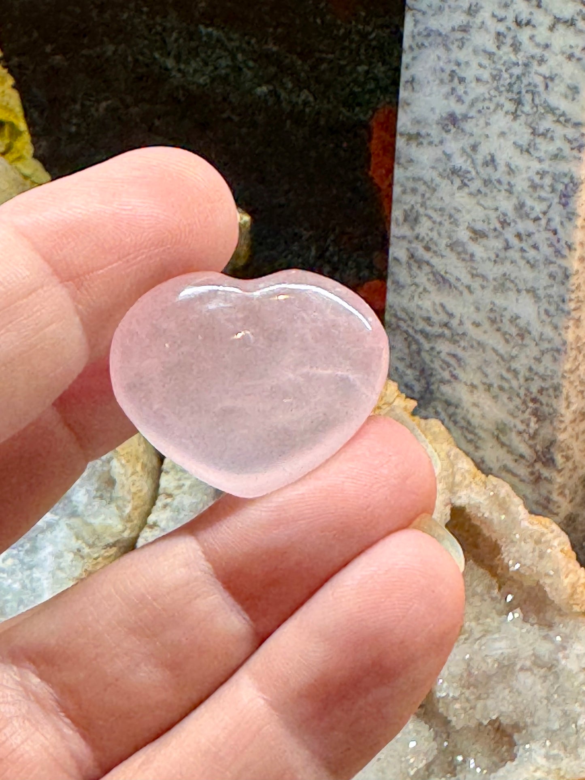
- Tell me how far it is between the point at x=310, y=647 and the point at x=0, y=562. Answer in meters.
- 0.075m
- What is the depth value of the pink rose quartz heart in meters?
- Maybe 0.134m.
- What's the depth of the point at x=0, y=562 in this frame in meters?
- Estimated at 0.189m.
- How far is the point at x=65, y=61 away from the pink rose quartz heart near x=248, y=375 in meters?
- My estimate is 0.080m.
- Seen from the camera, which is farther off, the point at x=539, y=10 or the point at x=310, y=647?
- That would be the point at x=539, y=10.
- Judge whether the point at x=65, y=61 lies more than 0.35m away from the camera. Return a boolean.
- false
